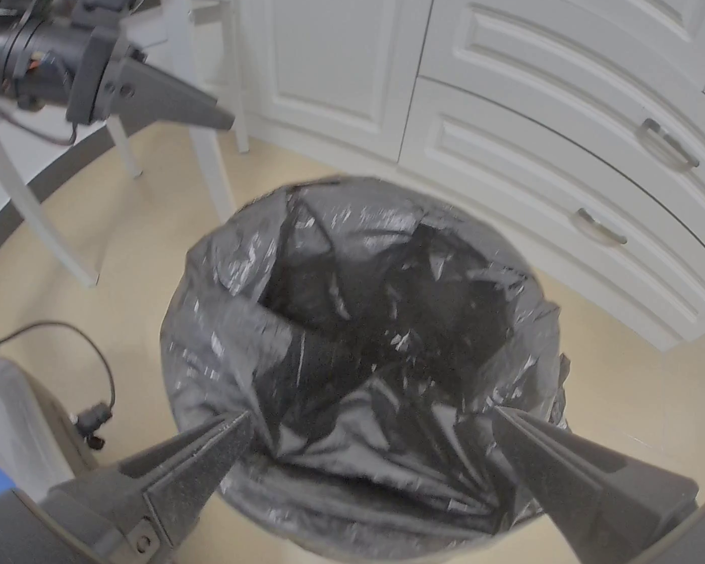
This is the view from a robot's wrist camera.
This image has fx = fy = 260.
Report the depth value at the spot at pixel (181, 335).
Roughly 0.117 m.
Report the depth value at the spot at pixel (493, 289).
Roughly 0.163 m.
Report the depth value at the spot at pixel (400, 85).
Roughly 0.384 m.
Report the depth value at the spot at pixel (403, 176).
Roughly 0.530 m.
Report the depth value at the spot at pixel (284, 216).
Roughly 0.166 m.
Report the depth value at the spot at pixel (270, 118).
Roughly 0.602 m.
